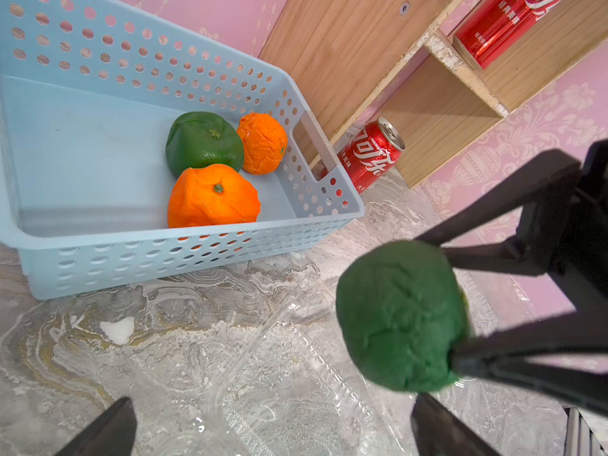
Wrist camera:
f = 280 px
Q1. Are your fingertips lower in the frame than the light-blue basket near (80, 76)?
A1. yes

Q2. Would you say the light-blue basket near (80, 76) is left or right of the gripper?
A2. left

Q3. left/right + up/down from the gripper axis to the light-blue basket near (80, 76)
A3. 0.178 meters to the left, then 0.103 meters up

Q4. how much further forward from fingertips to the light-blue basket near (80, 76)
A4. 0.235 meters

